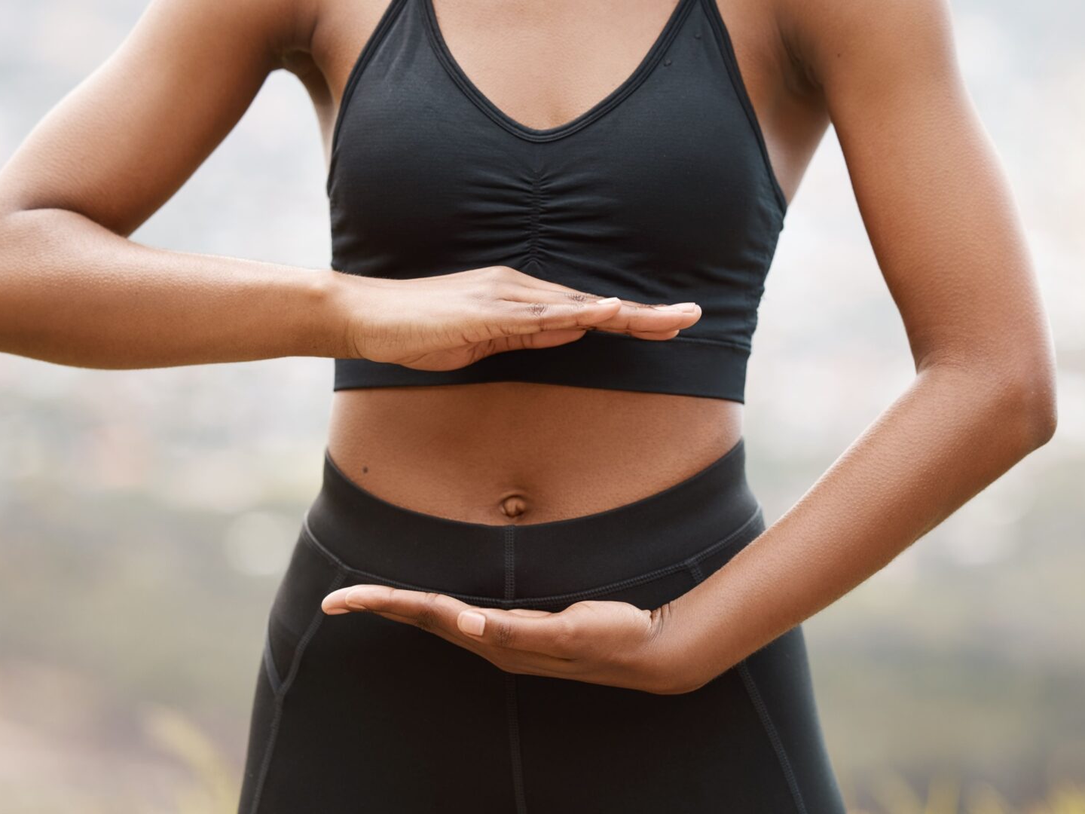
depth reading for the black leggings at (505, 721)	108.4 cm
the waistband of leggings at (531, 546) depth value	107.7 cm
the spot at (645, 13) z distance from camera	111.2 cm
